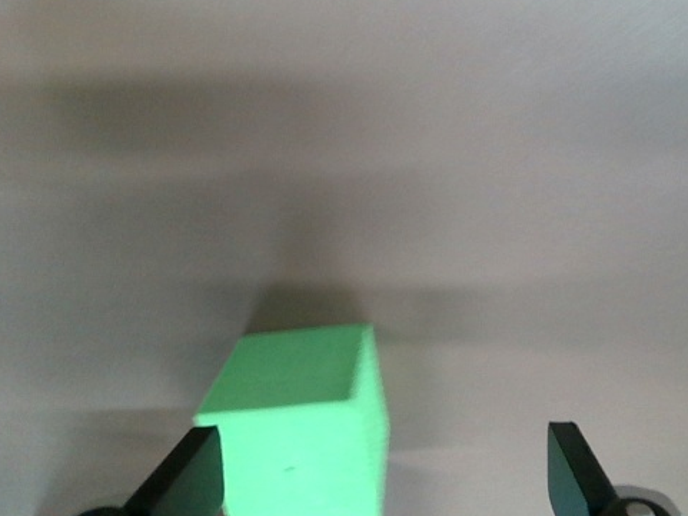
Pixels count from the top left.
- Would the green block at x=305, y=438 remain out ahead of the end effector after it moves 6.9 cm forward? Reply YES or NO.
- NO.
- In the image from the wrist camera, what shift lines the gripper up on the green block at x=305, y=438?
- Left: 3.3 cm, down: 2.3 cm.
